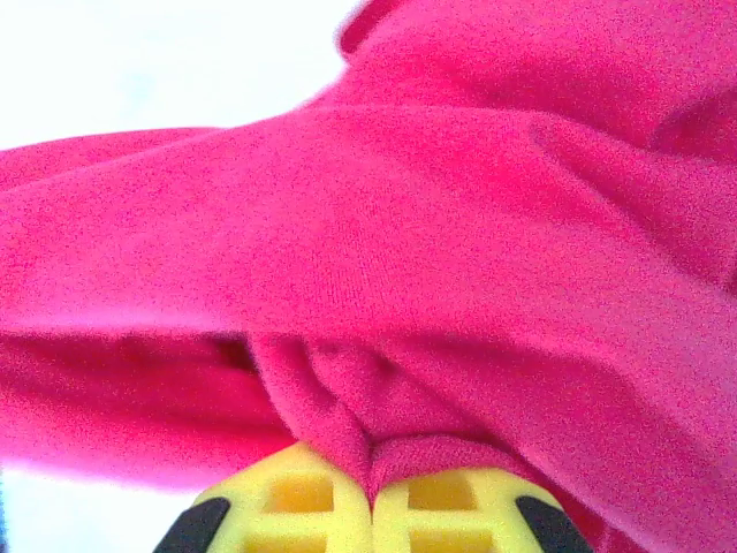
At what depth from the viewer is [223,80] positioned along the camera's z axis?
0.295 metres

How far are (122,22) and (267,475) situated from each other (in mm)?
390

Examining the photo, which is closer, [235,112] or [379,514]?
[379,514]

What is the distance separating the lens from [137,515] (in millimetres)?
382

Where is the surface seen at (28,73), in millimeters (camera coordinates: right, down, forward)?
(-306, -187, 410)

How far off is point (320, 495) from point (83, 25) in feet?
1.436

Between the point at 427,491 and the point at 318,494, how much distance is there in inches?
0.67

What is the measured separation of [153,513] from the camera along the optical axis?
371mm

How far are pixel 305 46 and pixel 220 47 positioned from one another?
0.070 metres

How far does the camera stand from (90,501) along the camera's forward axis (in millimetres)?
416

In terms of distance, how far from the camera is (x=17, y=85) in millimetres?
420

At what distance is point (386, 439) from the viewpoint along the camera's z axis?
0.081 m

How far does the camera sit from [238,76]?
0.289m

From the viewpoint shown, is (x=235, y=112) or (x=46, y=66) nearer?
(x=235, y=112)

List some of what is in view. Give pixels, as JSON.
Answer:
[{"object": "t-shirt", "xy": [380, 241]}]

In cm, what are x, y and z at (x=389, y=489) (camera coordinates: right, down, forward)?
(0.4, 3.0, 6.5)

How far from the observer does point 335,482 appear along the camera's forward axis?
68 millimetres

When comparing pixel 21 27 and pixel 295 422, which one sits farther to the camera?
pixel 21 27
